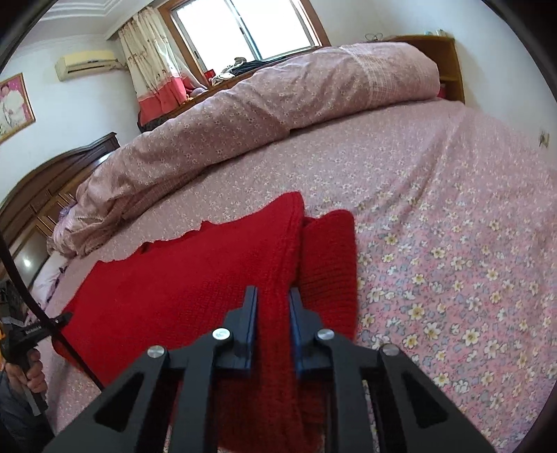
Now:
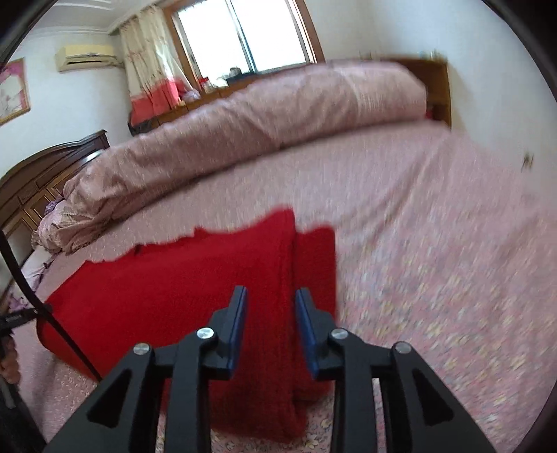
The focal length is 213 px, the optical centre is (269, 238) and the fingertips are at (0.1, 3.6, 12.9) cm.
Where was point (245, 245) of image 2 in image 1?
[252, 238]
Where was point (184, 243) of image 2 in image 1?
[191, 238]
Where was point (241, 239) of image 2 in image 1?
[248, 231]
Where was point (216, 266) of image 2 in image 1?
[224, 261]
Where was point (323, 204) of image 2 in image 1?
[340, 190]
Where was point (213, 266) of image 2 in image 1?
[221, 261]
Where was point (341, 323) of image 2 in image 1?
[364, 329]
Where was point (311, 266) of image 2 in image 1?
[326, 259]
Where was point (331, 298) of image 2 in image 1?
[351, 297]
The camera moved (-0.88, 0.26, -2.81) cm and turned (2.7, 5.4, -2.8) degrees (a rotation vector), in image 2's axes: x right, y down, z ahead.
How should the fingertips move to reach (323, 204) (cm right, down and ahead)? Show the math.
Same point in image 1: (340, 190)
Lens distortion: small
With the camera's turn undone = (340, 190) rotated by (-2.7, -5.4, 2.8) degrees = (320, 204)
Parallax in x = 320 - 323 = -3 px, too small to triangulate
Depth ≈ 27.4 cm
Right of the camera ≈ 7.3 cm
Down from the camera ≈ -4.5 cm
From the fingertips = (right, down, depth) - fingertips = (7.3, -4.5, 27.4) - (0.1, 3.6, 12.9) = (7.2, -8.1, 14.5) cm
Would the fingertips close on that exact spot? no
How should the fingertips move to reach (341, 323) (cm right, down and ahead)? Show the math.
Same point in image 1: (364, 329)
Lens distortion: too large to triangulate
Depth ≈ 14.5 cm
Right of the camera ≈ 5.5 cm
Down from the camera ≈ 6.5 cm
From the fingertips = (right, down, depth) - fingertips = (5.5, 6.5, 14.5) - (0.1, 3.6, 12.9) = (5.4, 2.9, 1.6) cm
Would the fingertips close on that exact spot? no
